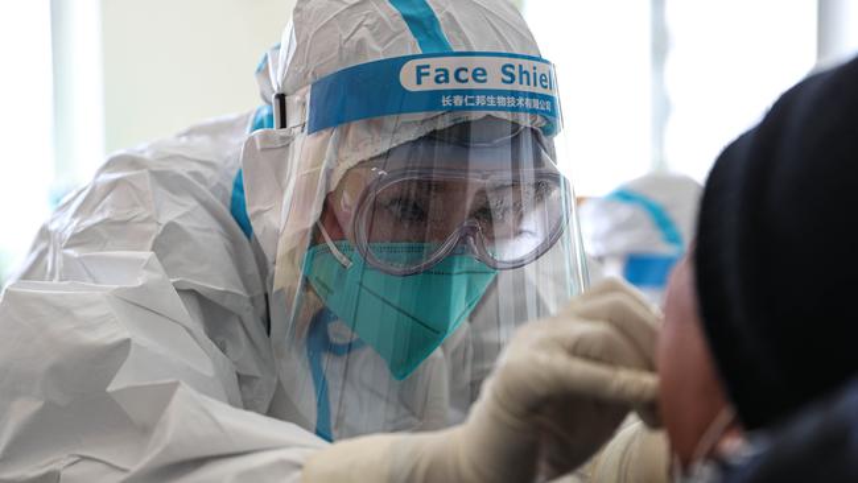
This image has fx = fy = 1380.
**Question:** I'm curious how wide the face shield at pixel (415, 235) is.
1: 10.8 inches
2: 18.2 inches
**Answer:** 1: 10.8 inches

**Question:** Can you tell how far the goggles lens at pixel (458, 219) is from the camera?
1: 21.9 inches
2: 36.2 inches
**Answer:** 2: 36.2 inches

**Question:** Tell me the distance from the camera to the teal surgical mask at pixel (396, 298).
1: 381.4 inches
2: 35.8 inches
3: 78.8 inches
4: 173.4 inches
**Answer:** 2: 35.8 inches

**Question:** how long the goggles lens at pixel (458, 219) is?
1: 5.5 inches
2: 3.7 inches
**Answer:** 1: 5.5 inches

